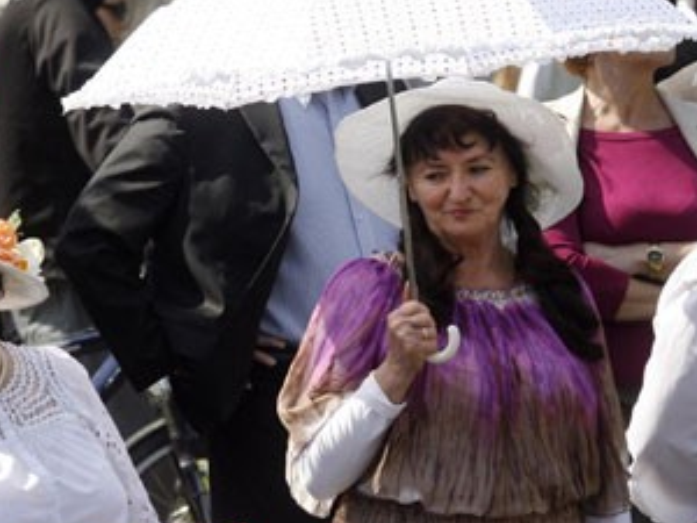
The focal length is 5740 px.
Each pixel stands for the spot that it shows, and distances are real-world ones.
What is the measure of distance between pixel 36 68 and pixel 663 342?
5.93m

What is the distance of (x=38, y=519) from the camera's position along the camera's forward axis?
10.7 meters

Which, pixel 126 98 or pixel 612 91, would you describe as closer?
pixel 126 98

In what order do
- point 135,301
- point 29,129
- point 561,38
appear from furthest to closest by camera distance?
point 29,129 → point 135,301 → point 561,38

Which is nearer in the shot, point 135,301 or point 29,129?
point 135,301

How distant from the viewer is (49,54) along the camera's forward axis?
53.4ft

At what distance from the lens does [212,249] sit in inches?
499

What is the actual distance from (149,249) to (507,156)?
2.23 meters

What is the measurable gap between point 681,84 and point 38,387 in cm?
346

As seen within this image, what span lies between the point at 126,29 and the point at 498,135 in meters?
14.7

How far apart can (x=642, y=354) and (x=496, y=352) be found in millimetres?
2730

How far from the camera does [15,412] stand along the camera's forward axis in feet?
36.0

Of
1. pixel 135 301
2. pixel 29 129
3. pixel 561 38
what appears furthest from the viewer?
pixel 29 129

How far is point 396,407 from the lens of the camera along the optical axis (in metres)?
10.5

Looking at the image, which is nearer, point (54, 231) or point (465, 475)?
point (465, 475)

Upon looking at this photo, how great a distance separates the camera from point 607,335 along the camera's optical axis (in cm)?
1342

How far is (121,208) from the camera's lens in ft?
42.0

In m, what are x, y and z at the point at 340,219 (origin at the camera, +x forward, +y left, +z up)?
(12.82, 0.02, 0.09)

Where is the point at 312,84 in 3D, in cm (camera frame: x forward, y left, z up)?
(1043, 7, 32)

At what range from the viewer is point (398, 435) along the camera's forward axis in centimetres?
1068

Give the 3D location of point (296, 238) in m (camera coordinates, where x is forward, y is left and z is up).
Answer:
(12.82, 0.12, 0.05)

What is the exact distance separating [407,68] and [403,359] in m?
0.54

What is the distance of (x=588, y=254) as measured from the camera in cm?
1325
